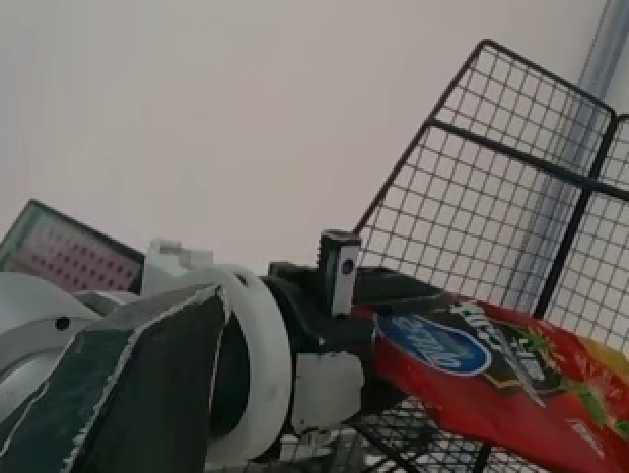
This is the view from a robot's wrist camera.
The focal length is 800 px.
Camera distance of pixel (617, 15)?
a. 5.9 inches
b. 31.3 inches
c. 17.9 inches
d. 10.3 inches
b. 31.3 inches
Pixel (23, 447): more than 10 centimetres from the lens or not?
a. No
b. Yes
a. No
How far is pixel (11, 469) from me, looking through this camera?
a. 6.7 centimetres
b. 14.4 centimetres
a. 6.7 centimetres
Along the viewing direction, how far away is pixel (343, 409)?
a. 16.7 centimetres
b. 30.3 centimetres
b. 30.3 centimetres
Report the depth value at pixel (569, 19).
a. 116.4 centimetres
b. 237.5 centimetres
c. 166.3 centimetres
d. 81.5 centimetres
d. 81.5 centimetres
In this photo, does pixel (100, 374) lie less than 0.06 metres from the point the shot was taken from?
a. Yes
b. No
b. No
